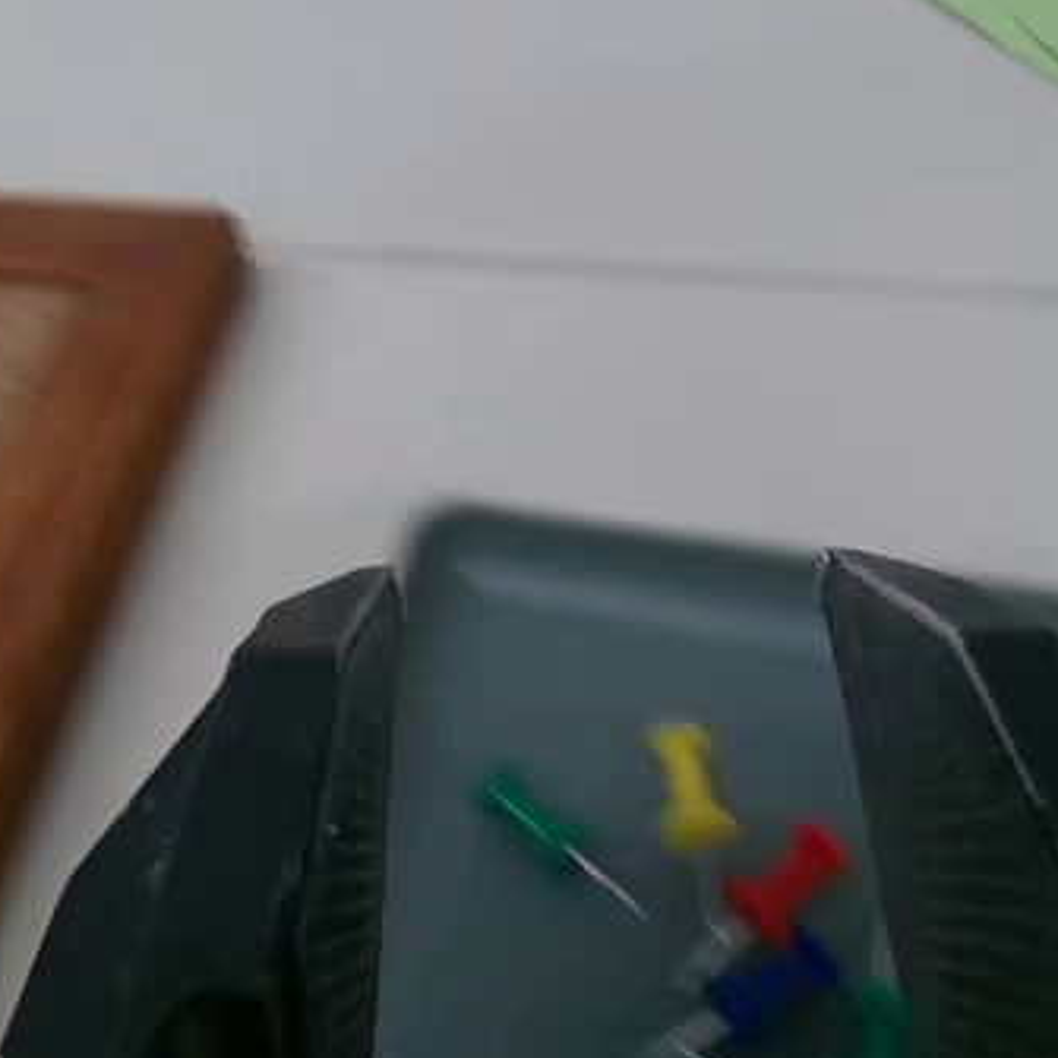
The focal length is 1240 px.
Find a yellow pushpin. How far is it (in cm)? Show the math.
Position in the image: (693, 825)
Endpoints: (666, 724), (706, 853)
Size in pixels = √((706 − 666)² + (853 − 724)²) = 135 px
Real size ≈ 1.6 cm
Distance from the camera = focal length × real size / size in pixels = 1240 × 1.6 / 135 = 14.7 cm
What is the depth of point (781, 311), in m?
0.201
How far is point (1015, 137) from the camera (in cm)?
23.0
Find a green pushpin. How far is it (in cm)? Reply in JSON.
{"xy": [503, 794], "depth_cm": 14.5}
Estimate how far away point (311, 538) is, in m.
0.173
